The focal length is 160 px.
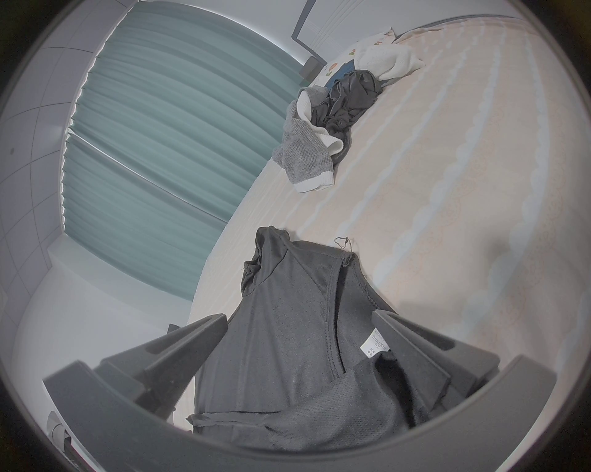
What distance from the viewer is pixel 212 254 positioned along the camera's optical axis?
1160mm

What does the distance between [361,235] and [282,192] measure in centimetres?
33.1

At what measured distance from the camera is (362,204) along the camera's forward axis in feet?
0.610

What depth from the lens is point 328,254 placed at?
17.6cm

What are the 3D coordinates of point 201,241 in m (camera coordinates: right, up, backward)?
(-1.117, -0.072, -1.742)

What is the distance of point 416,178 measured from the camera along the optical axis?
0.136 meters

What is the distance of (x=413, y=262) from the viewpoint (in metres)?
0.110

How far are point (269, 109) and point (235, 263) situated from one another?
1.398m

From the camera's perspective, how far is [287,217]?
34.3cm

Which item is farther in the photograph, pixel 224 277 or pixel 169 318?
pixel 169 318

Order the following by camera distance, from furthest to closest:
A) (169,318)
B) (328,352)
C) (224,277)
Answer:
(169,318) → (224,277) → (328,352)

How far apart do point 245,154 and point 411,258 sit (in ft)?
5.142

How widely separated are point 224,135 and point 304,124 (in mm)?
1371

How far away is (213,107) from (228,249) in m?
1.295

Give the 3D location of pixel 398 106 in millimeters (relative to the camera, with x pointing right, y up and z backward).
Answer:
(181, 226, -200)

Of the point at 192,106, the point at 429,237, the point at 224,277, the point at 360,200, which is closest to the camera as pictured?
the point at 429,237

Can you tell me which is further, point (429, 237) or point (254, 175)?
point (254, 175)

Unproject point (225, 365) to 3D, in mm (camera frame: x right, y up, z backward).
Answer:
(-142, -264, -256)

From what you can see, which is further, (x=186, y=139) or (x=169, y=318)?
(x=169, y=318)

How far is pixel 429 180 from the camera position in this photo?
12.2cm

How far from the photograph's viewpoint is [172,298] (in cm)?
202.2

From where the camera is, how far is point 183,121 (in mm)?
1047

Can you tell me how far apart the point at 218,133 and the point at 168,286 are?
2234 millimetres
